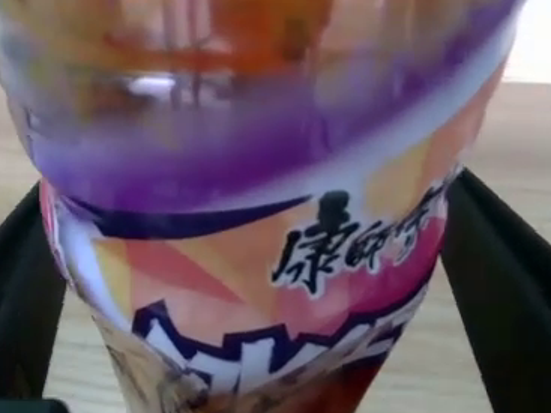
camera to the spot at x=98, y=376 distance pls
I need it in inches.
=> 7.7 in.
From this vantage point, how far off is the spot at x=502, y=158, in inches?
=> 13.0 in.
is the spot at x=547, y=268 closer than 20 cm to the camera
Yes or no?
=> Yes.
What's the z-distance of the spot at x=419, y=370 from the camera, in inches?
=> 8.3 in.
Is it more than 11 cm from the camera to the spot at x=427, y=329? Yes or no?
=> Yes.
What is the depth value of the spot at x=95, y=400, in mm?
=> 187 mm.
